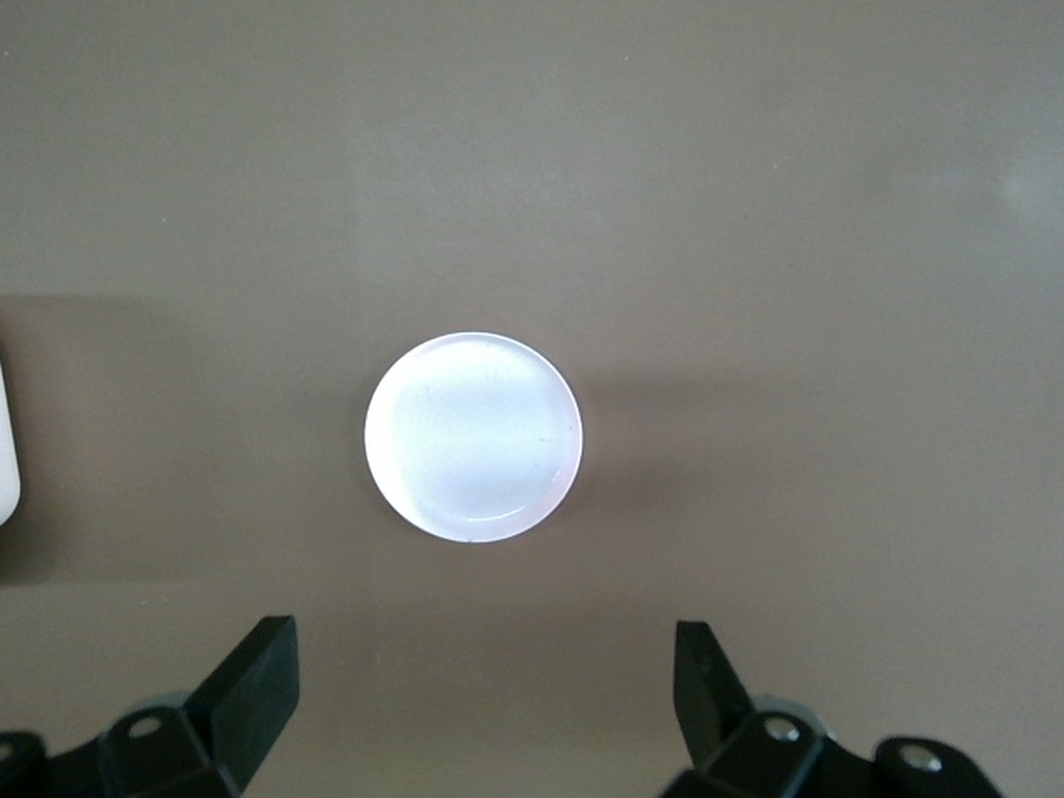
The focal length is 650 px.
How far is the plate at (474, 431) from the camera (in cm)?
55.4
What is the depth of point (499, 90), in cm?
51.6
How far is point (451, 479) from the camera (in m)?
0.57
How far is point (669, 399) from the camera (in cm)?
56.6
